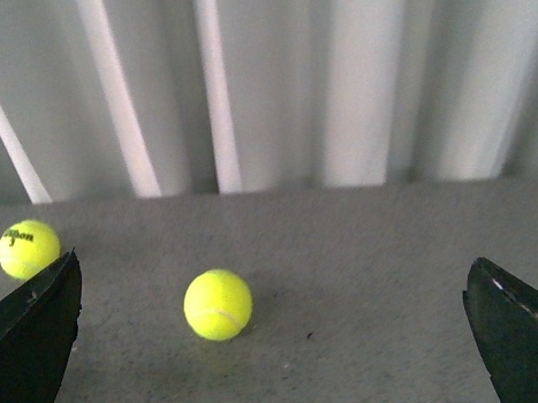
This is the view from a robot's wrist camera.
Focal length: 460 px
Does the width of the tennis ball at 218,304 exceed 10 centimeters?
no
